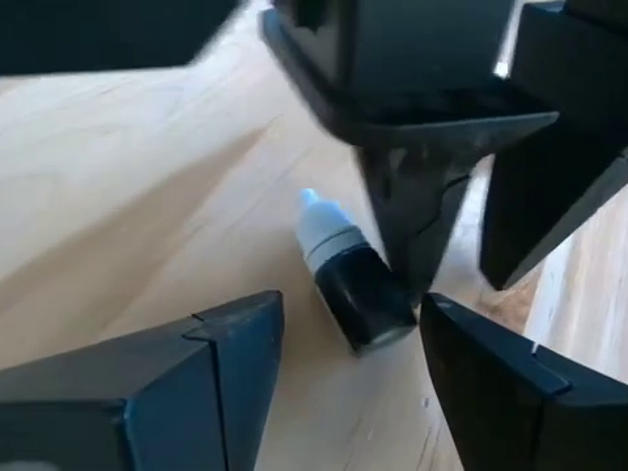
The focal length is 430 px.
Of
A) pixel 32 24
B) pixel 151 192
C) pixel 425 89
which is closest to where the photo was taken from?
pixel 32 24

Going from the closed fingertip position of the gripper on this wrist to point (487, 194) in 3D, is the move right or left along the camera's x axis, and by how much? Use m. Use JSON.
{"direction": "right", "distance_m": 0.038}

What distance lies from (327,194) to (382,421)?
69mm

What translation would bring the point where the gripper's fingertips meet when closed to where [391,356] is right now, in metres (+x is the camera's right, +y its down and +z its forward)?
(0.009, 0.013, 0.002)

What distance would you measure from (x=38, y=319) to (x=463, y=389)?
3.77 inches

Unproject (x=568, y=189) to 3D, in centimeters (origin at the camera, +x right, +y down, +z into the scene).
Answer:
(5.9, -1.1, 9.7)

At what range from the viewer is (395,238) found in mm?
90

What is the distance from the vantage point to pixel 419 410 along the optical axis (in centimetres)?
10.5

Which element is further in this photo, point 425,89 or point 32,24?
point 425,89

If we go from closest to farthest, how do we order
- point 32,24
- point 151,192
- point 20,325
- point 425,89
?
1. point 32,24
2. point 425,89
3. point 20,325
4. point 151,192

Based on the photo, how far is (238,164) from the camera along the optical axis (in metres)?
0.136

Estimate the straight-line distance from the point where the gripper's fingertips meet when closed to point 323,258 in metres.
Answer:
0.016

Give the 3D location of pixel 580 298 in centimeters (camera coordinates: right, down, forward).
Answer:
(8.5, 2.0, 13.4)

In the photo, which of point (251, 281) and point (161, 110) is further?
point (161, 110)

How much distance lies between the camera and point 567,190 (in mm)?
97

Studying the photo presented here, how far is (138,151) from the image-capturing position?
0.430 feet

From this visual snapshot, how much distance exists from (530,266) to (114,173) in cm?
12.1

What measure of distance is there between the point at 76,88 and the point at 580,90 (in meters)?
0.146

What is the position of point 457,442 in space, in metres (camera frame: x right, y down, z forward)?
(0.029, 0.042, 0.085)

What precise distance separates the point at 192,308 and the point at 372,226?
0.193ft

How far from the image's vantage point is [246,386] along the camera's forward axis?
0.073 meters

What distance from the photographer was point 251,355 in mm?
76

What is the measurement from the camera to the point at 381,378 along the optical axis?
10.7cm

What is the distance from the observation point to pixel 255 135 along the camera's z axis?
144 mm

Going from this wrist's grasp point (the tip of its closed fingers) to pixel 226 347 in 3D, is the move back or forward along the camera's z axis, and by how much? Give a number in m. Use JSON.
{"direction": "back", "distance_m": 0.042}

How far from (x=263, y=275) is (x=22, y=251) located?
0.061m
